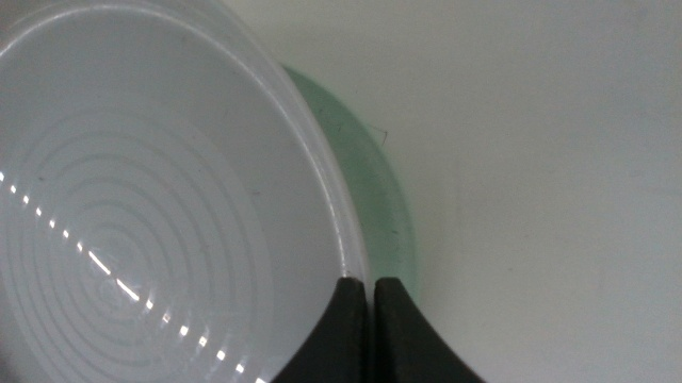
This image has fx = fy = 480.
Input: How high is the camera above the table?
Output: 20.2 cm
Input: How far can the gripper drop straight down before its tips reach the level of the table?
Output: 9.3 cm
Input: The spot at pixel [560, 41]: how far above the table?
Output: 0.0 cm
